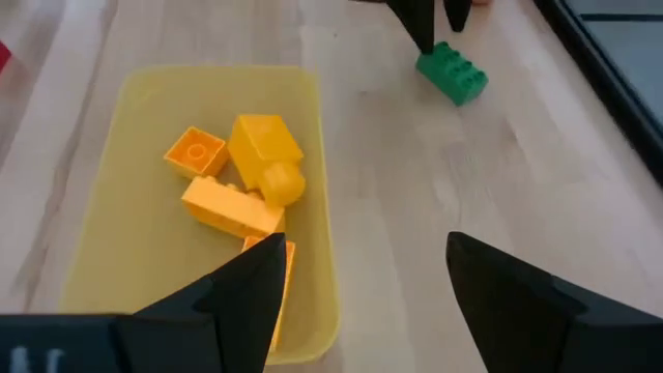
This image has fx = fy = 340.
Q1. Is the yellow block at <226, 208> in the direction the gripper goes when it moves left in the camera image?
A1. yes

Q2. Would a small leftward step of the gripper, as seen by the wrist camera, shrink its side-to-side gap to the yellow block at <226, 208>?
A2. yes

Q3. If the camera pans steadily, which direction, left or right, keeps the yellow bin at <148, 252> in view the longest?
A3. left

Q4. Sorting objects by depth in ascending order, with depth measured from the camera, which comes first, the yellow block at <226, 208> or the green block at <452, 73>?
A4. the yellow block

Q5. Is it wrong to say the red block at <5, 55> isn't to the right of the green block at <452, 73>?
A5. no

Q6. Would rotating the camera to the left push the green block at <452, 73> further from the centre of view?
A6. yes

